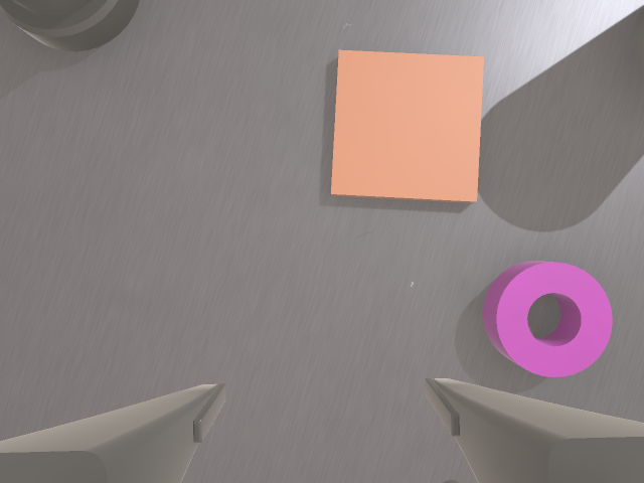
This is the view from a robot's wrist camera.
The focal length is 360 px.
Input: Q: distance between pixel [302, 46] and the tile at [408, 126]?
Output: 8.8 centimetres
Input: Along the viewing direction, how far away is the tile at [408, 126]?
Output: 23.2 centimetres
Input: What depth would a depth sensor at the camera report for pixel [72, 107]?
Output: 24.3 centimetres
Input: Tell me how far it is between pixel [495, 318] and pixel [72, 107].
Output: 30.4 centimetres
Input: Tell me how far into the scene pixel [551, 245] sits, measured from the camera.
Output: 23.7 centimetres
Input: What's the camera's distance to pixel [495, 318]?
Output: 21.9 centimetres
